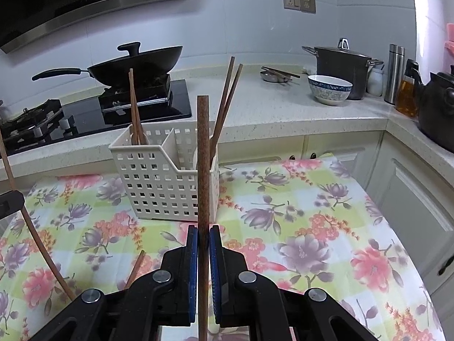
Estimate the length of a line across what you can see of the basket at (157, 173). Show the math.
Actual span: about 16.1 cm
Edge pixels: (152, 123), (153, 218)
Apparent span = sqrt((153 - 152)^2 + (218 - 123)^2) = 95 px
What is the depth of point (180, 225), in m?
0.368
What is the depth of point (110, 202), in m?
0.433
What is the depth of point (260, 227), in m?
0.347
